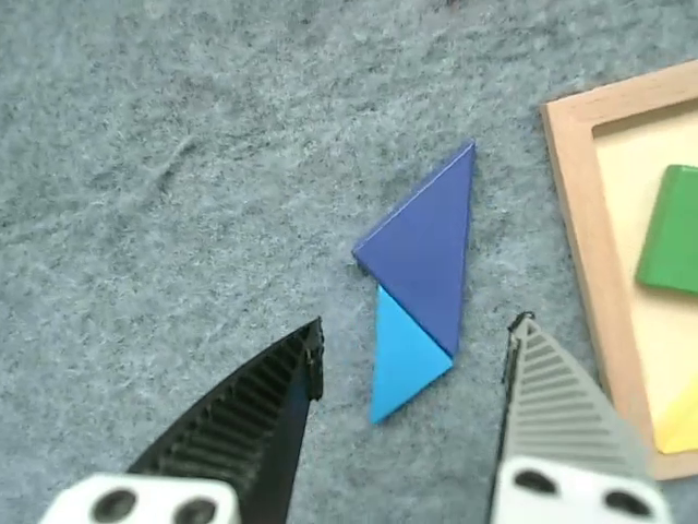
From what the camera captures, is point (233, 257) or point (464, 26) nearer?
point (464, 26)

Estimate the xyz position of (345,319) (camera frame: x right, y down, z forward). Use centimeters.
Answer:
(-0.1, 1.9, 16.2)

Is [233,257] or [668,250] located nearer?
[668,250]

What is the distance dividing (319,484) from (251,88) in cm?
13.6

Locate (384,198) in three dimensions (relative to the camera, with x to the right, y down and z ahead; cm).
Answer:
(1.1, -2.0, 15.3)

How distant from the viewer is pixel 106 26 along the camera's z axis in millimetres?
153

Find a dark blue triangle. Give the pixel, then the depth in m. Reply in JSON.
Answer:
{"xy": [426, 247], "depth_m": 0.145}

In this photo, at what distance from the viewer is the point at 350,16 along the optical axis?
5.68 inches

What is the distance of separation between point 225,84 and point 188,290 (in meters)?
0.07

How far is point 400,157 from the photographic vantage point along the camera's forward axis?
150 millimetres

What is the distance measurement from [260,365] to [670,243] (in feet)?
0.38

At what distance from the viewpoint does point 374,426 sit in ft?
0.56

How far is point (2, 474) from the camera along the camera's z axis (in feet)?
0.64

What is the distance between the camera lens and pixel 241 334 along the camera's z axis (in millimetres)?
168

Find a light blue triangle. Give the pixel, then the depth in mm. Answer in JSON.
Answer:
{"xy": [401, 358], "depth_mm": 154}

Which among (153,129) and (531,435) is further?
(153,129)

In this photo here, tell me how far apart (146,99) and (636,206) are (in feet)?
0.50

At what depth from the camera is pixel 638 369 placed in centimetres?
14.5

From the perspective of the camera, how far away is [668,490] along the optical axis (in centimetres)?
16.1
